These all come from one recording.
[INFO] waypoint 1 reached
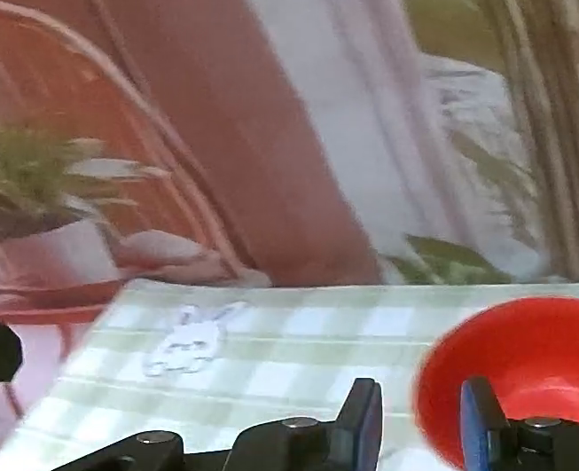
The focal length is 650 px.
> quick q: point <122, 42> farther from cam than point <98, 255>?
No.
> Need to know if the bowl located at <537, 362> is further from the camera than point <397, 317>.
No.
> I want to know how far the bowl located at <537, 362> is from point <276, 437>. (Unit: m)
0.294 m.
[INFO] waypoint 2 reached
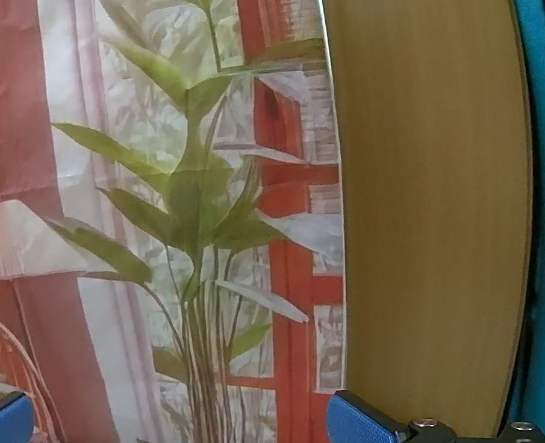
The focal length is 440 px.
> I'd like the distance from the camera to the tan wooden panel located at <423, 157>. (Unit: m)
0.630 m.
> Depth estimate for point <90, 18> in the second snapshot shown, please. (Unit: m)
0.561 m.
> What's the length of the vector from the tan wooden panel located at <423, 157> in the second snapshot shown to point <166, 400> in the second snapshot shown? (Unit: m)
0.557 m.
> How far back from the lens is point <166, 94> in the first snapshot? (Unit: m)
0.490 m.
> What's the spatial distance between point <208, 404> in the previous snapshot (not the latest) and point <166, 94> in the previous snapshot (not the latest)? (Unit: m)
0.228 m.
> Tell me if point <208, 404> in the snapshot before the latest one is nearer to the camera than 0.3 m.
No.
